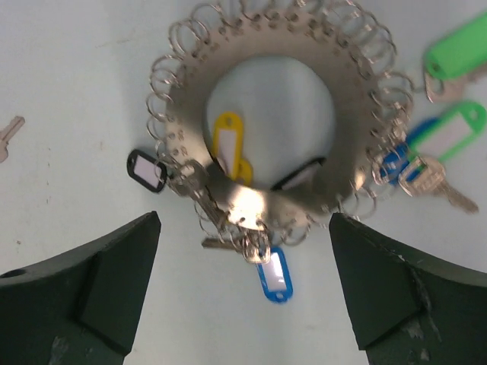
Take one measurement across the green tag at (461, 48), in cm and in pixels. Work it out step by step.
True size ~ 2.4 cm
Opposite edges: (452, 34), (474, 68)
Apparent size = sqrt((474 - 452)**2 + (68 - 34)**2) = 40 px
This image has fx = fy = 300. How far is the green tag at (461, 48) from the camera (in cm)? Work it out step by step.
Distance = focal length * true size / apparent size = 300 * 2.4 / 40 = 18.0 cm
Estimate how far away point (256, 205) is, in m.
0.212
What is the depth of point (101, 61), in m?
0.220
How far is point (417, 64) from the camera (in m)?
0.181
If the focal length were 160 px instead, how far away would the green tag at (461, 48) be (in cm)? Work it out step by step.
Distance = focal length * true size / apparent size = 160 * 2.4 / 40 = 9.6 cm
